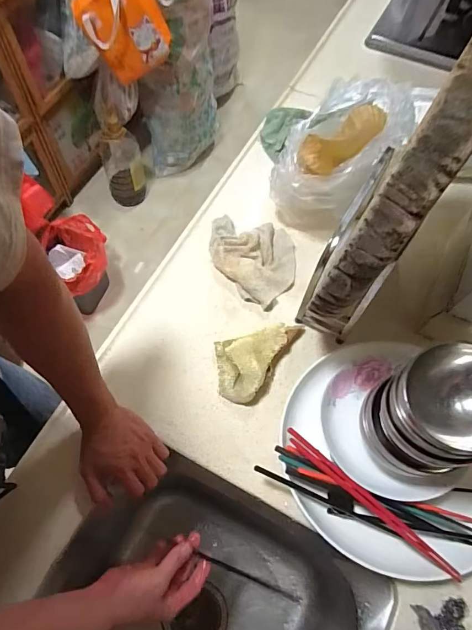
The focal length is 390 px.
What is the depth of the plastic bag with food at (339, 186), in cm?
64.4
